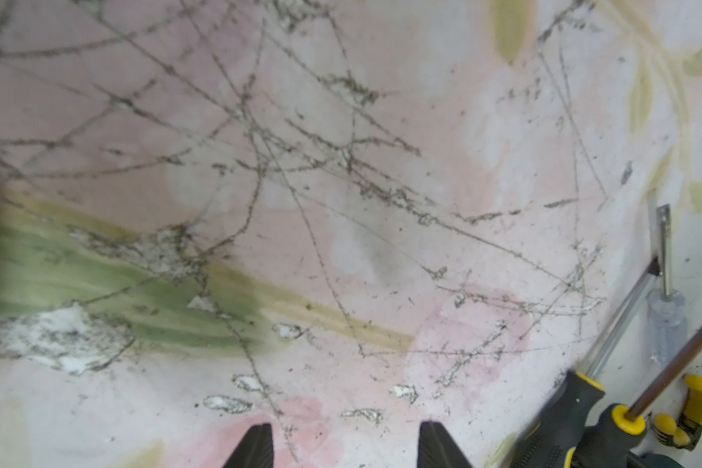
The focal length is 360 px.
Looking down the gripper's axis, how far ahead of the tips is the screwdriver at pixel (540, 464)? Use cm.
7 cm
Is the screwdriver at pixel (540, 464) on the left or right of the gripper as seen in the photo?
Right
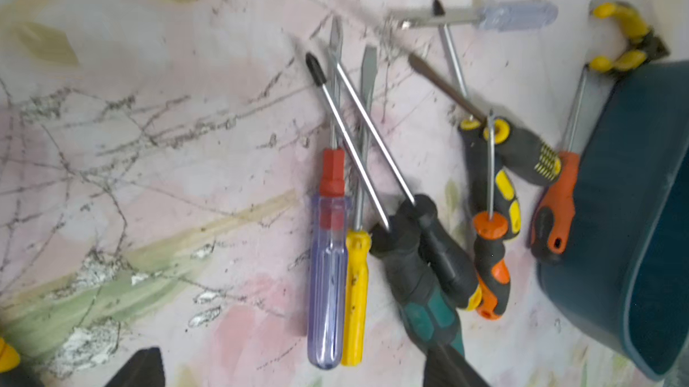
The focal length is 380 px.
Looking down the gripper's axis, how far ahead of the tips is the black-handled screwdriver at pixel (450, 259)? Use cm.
12 cm
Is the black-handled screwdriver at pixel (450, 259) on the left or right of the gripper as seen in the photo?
Right
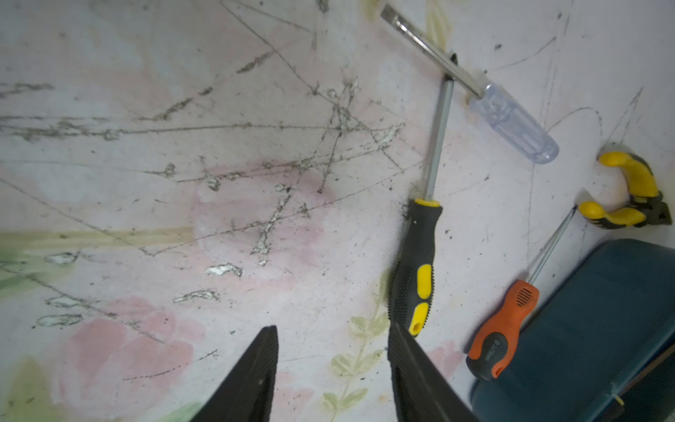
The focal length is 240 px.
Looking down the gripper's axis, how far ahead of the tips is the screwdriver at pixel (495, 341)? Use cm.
6 cm
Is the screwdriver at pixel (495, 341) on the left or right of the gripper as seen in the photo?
Right
